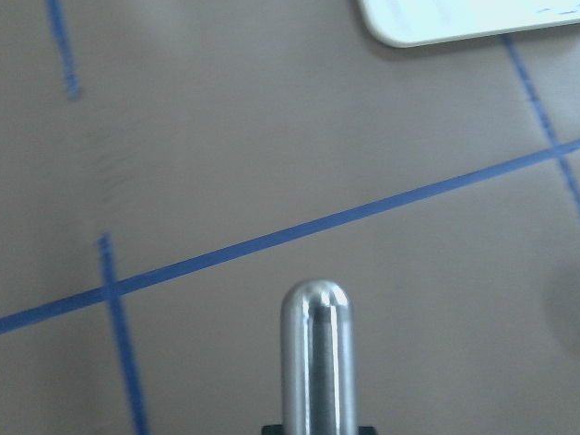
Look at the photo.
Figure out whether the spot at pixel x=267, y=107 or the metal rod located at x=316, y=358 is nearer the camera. The metal rod located at x=316, y=358, I think.
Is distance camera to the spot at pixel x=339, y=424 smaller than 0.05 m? no
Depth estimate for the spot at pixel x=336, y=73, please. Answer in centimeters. I'd say 41.4 cm.
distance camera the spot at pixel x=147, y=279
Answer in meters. I'd estimate 0.317 m.
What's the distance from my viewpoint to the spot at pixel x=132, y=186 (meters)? Maybe 0.335 m.
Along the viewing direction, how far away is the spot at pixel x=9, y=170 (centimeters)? Close to 31.7 cm.
